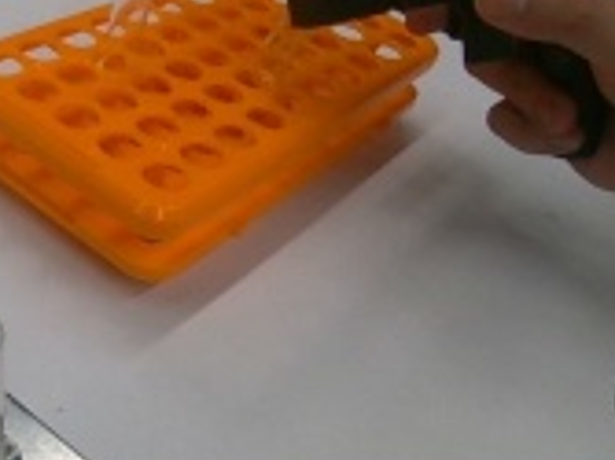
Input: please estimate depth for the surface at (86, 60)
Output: About 332 millimeters
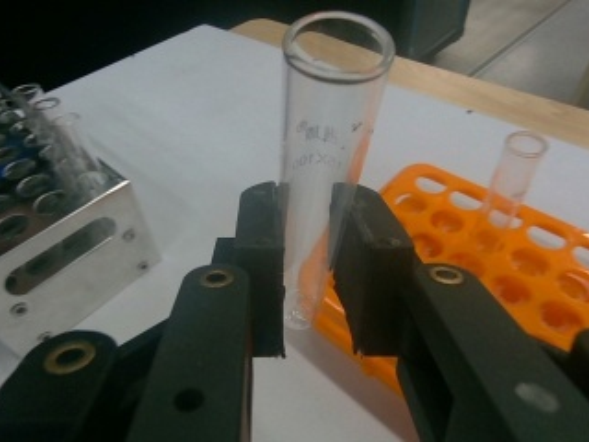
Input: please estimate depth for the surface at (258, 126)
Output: About 389 millimeters
